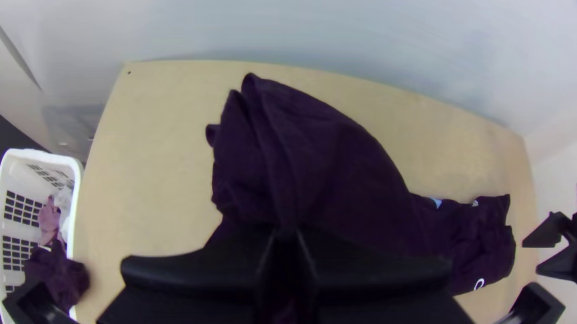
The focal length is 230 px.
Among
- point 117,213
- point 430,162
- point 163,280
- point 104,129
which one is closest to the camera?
point 163,280

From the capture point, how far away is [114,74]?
37.0 centimetres

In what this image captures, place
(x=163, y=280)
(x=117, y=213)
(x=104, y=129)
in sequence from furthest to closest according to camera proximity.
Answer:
(x=104, y=129), (x=117, y=213), (x=163, y=280)

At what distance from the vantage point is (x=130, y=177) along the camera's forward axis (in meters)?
0.285

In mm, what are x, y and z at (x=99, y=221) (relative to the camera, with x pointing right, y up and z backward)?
(-285, -89, -252)

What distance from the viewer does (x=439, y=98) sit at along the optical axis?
1.611 feet

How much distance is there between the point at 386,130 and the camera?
38.0cm

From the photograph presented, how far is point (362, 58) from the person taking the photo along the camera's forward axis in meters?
0.396

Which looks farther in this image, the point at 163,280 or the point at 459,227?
the point at 459,227

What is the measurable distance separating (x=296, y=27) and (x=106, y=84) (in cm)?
44.4

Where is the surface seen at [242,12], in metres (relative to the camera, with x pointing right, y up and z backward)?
(-0.071, 0.234, -0.298)

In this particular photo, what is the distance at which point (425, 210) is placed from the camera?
316mm

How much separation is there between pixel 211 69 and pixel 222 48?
45 mm

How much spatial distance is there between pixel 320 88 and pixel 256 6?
0.179m

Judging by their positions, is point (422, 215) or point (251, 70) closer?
point (422, 215)

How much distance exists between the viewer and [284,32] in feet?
1.131

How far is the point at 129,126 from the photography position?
310 millimetres

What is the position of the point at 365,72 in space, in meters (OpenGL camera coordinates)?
(0.160, 0.185, -0.433)

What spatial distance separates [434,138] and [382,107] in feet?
0.429

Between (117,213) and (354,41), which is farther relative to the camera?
(354,41)

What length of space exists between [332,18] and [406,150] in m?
0.258

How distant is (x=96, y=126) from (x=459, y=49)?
3.291 ft

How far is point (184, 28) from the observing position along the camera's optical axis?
0.310 m
